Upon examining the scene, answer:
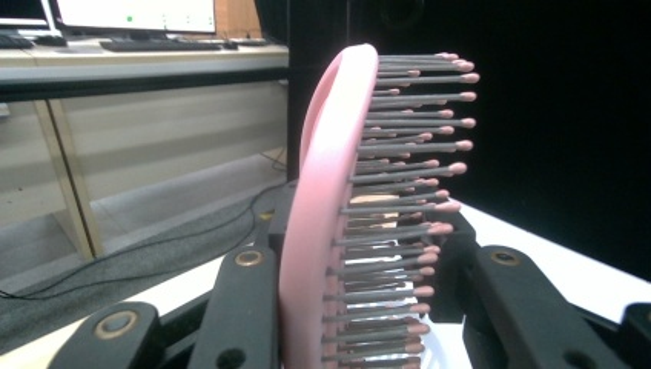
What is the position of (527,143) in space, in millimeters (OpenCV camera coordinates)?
(621, -126, 1023)

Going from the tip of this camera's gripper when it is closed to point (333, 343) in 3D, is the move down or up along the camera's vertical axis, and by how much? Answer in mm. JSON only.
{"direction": "down", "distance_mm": 27}

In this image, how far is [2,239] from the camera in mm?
1235

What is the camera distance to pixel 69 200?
44.44 inches

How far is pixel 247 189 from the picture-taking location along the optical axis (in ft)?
6.085

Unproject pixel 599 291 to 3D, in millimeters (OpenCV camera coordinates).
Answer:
(290, 113, 351)

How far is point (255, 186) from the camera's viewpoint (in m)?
1.882

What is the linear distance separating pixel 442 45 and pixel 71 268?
156.6 centimetres

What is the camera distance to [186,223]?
154.3cm

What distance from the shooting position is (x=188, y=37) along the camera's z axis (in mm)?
1492

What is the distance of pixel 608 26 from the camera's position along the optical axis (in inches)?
32.23

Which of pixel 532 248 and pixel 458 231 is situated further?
pixel 532 248

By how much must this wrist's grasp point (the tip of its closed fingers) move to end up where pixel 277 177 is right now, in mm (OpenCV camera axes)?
(-299, -49, 1860)

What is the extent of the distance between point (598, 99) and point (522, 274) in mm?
1077

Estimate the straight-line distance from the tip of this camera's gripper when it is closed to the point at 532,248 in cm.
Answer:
39.4

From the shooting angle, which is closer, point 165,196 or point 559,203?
point 559,203

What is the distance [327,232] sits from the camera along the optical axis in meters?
0.063

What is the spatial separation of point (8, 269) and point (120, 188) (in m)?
0.449

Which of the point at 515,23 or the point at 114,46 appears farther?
the point at 114,46

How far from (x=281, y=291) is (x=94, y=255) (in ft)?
4.951

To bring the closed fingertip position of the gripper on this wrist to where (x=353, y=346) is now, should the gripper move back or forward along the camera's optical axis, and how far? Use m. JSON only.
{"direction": "back", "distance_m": 0.037}

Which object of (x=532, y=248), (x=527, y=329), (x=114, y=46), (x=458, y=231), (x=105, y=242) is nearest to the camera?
(x=527, y=329)

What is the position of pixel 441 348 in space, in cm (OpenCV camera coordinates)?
(9.5, 13.6, 27.5)

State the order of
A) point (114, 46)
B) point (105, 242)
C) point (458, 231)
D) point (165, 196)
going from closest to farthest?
point (458, 231) < point (114, 46) < point (105, 242) < point (165, 196)

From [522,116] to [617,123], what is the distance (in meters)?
0.227

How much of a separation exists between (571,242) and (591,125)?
0.354 m

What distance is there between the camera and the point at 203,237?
1.475m
